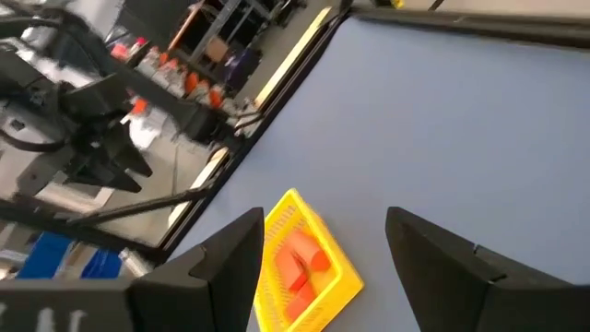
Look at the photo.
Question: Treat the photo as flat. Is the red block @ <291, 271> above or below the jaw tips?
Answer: The red block @ <291, 271> appears below the jaw tips in the photo.

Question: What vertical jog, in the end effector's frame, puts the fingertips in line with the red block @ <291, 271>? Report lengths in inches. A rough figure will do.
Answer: It's 8 inches down in the gripper's frame.

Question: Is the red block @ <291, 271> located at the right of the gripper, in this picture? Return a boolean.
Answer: False

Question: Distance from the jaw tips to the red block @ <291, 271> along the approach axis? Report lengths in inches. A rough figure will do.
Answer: 8 inches along the approach axis.

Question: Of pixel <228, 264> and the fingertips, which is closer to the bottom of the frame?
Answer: Pixel <228, 264> is closer to the bottom edge than the fingertips.

